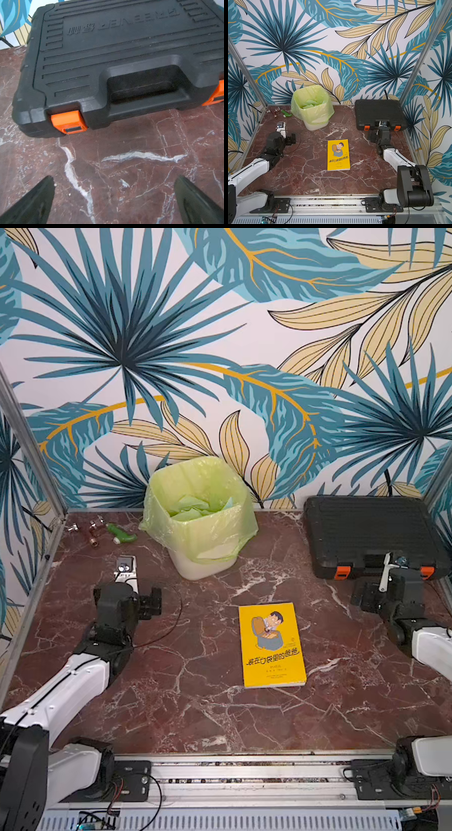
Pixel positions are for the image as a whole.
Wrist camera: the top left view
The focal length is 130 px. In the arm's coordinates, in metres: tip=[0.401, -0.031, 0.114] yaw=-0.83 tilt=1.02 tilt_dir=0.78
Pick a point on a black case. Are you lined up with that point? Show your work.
Black case: pixel (131, 48)
Going straight down, the gripper lands at: (119, 187)
Offset right in the image ≈ 0.024 m
Offset up in the image ≈ 0.170 m
Image right, in the arm's axes = (cos(yaw), sin(yaw)) = (cos(-0.83), sin(-0.83)) = (0.675, -0.738)
Image up, in the arm's axes = (-sin(yaw), cos(yaw)) = (0.738, 0.675)
Move = offset right × image right + offset up × image up = 0.024 × (0.675, -0.738) + 0.170 × (0.738, 0.675) = (0.142, 0.097) m
New position = tip + move = (0.401, -0.031) + (0.142, 0.097) = (0.543, 0.066) m
Distance to move = √(0.142² + 0.097²) = 0.172 m
Lined up (within 0.02 m)? 0.172 ≥ 0.02, so no
